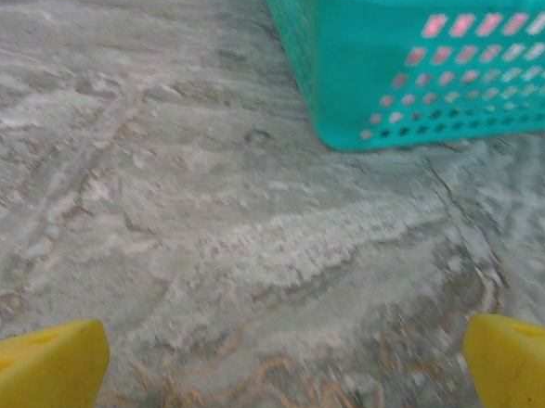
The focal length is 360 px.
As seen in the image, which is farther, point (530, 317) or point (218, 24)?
point (218, 24)

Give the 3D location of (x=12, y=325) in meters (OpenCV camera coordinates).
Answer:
(-0.098, 0.046, 0.139)

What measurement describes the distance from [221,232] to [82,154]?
87mm

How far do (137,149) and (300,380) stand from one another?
13.8cm

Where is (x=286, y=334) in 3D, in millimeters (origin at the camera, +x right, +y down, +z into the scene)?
(6, 51, 142)

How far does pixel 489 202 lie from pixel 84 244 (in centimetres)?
19.9

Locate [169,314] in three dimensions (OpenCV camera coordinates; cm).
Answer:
(-4.0, 4.4, 14.4)

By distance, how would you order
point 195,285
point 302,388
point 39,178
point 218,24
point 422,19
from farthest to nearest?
1. point 218,24
2. point 39,178
3. point 195,285
4. point 302,388
5. point 422,19

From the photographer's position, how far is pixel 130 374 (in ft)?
0.431

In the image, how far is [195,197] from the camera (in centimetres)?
17.7

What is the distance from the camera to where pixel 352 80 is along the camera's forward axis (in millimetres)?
138

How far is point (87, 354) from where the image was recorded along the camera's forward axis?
0.088 m

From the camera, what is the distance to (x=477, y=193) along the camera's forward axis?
0.189 m

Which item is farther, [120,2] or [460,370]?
[120,2]

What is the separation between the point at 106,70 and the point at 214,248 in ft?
0.485

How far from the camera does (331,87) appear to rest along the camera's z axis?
0.145m

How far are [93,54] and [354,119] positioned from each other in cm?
18.2

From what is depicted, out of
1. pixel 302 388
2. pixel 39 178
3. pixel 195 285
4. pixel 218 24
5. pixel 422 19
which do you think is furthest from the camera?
pixel 218 24

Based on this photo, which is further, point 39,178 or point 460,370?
point 39,178

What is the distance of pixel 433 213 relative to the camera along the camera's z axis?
7.07 inches

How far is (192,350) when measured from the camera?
0.137 metres

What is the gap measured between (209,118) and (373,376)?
0.155 m

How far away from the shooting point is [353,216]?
176 mm
